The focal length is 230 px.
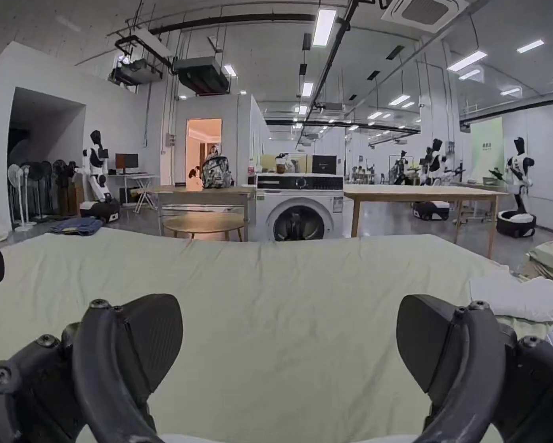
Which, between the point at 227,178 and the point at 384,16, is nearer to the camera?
the point at 227,178

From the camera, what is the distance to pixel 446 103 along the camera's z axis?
472.0cm

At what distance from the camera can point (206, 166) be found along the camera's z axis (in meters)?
1.71

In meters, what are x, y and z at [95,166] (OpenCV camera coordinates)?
(-3.050, -0.801, 2.917)

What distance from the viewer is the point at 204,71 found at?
4439 mm

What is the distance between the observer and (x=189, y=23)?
2.87 metres

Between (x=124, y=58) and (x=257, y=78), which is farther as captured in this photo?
(x=257, y=78)

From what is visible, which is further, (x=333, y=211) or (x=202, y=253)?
(x=333, y=211)

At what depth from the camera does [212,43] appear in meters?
5.71

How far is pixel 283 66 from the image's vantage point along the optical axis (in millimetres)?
7296

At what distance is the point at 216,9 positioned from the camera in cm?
367.5

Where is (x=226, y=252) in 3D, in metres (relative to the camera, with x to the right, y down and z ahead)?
(-0.192, 0.121, 0.861)

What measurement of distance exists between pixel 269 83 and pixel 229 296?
29.409 ft

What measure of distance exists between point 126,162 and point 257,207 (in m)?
4.92

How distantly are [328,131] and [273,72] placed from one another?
10.753 ft

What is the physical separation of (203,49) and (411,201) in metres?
7.97

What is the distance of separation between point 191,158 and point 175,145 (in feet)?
2.50

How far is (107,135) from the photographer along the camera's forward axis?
4204 mm

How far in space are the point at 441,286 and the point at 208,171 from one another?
5.398 feet

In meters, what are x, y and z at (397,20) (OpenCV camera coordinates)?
(1.821, -2.972, 2.115)

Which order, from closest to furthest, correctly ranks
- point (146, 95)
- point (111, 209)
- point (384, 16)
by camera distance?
point (384, 16) < point (111, 209) < point (146, 95)

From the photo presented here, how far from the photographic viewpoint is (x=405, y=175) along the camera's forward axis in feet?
19.26

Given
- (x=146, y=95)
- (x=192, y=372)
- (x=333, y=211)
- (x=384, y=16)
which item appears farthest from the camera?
(x=146, y=95)
